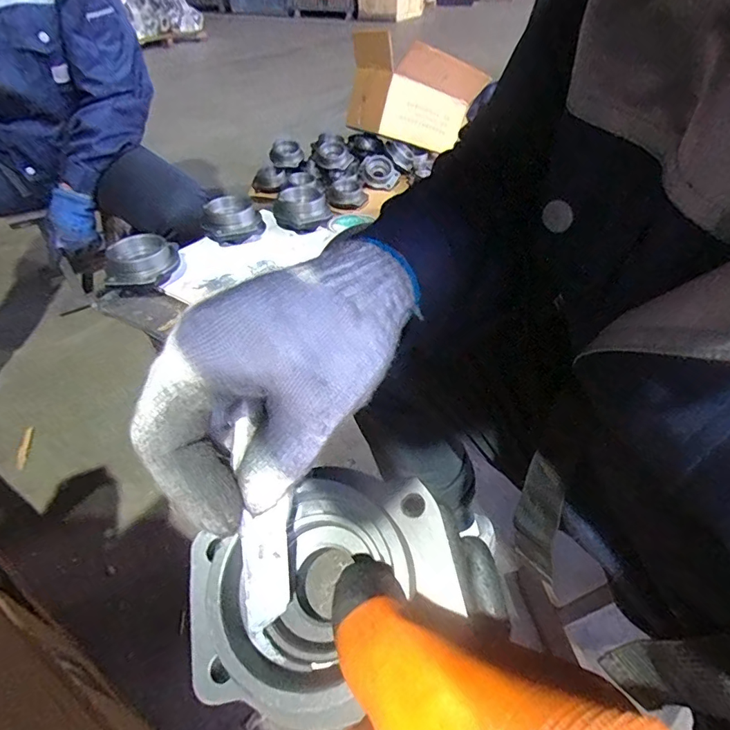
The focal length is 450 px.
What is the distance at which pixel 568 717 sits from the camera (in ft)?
0.41

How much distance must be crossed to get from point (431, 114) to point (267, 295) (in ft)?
4.97

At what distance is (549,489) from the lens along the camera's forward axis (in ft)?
0.88

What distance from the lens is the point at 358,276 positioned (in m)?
0.18

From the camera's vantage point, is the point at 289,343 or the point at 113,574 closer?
the point at 289,343

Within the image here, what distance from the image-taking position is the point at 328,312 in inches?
6.51

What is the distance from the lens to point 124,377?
0.95 meters

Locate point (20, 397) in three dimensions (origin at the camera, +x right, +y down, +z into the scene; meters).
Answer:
(-0.684, 0.065, 0.903)

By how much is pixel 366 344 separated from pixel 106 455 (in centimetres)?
78.8

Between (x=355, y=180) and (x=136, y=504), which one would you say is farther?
(x=355, y=180)

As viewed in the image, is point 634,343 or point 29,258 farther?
point 29,258

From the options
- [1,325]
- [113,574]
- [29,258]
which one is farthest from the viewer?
[29,258]

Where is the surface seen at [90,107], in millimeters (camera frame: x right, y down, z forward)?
(-526, -494, 872)

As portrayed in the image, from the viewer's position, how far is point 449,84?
4.693ft

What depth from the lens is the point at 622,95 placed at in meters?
0.18

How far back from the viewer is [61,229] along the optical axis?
2.914ft

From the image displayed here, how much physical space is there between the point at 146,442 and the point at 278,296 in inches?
2.67

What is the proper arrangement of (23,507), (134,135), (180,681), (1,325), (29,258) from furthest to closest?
(29,258), (1,325), (134,135), (23,507), (180,681)

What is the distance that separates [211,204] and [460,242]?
0.62 meters

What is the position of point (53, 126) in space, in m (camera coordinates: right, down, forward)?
(-0.599, -0.458, 0.875)

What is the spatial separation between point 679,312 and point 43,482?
0.89 metres

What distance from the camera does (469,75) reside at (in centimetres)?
144.3

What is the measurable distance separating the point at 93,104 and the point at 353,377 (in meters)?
1.01
